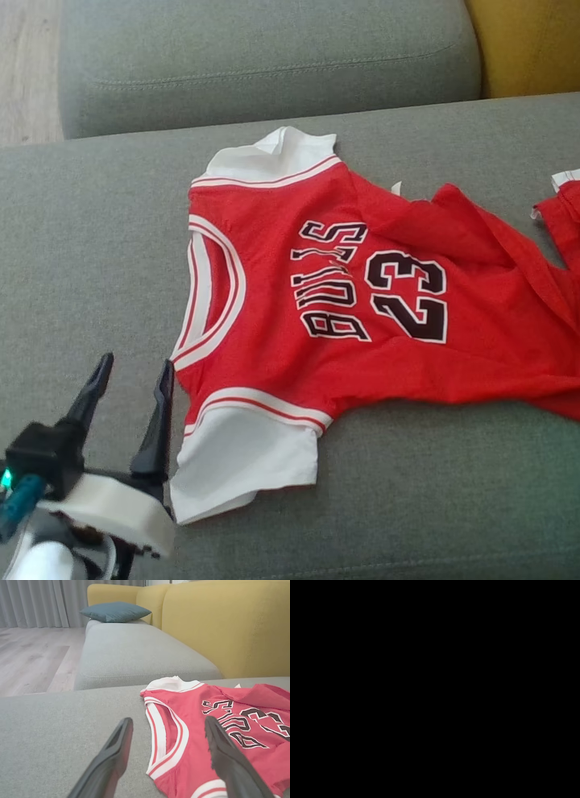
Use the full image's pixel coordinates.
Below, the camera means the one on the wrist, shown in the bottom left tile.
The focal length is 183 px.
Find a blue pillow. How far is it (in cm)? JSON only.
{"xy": [115, 611], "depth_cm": 152.8}
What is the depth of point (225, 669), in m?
0.777
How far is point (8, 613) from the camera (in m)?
2.852
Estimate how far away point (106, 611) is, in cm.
151.4
